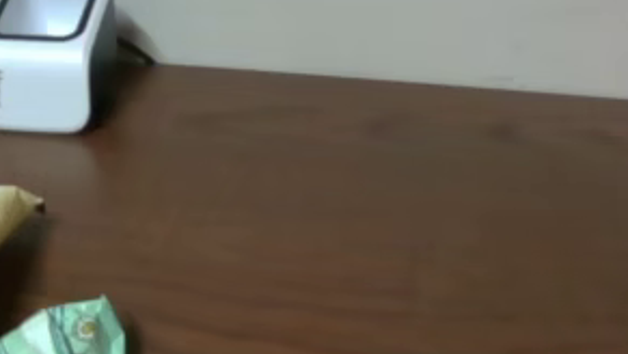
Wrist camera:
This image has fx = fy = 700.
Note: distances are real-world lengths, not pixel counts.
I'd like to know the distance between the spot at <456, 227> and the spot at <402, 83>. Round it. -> 8 inches.
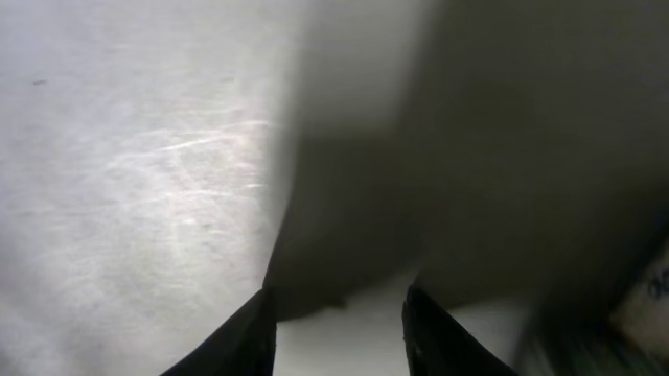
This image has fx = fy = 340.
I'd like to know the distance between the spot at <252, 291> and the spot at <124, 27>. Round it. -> 3 inches.
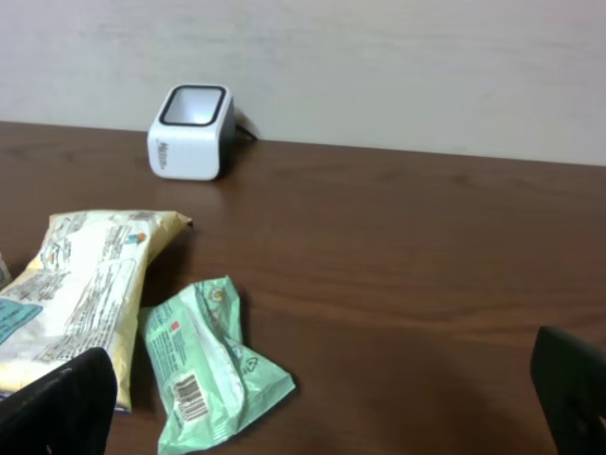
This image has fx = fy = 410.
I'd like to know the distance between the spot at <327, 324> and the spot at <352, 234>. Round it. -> 5 inches.
